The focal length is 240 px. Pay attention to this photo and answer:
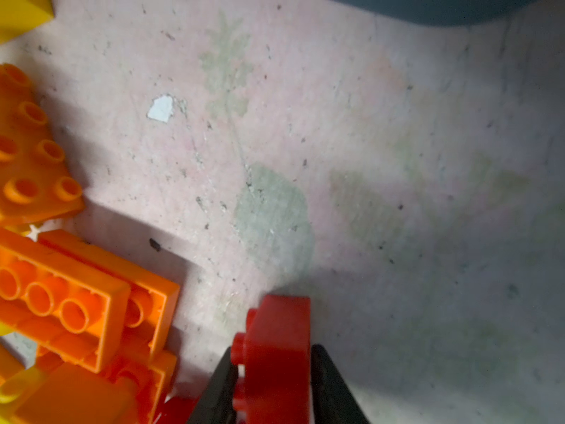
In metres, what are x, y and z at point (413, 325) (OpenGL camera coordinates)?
(0.050, -0.041, -0.093)

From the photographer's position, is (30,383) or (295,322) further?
(30,383)

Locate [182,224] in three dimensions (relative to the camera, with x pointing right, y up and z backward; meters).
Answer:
(-0.044, -0.005, -0.102)

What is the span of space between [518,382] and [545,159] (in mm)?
75

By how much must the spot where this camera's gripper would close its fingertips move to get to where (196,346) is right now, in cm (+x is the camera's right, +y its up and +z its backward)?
(-3.5, -0.6, -1.6)

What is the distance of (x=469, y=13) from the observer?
79 mm

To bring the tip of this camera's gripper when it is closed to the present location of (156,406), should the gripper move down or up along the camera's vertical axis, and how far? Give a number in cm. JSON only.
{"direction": "down", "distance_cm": 2.6}

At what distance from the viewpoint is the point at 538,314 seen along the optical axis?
87 millimetres

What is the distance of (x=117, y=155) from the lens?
0.337 ft

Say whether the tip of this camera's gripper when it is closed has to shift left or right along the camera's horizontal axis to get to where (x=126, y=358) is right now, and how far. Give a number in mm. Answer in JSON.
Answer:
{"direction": "left", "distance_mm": 61}

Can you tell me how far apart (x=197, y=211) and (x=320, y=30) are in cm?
7.8

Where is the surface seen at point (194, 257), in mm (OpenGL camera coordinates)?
(-39, -19, -103)

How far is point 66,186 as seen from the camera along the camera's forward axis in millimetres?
100

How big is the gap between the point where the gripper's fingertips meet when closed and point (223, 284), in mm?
33

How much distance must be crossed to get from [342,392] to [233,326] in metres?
0.052

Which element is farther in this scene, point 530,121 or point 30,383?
point 30,383

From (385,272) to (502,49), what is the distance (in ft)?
0.250

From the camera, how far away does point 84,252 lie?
3.82 inches

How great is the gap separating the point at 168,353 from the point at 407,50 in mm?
147

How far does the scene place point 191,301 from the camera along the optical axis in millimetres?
106

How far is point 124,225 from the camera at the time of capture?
10.6 centimetres

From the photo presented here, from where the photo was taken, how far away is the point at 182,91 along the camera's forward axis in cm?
9.6

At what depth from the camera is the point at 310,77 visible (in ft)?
0.290
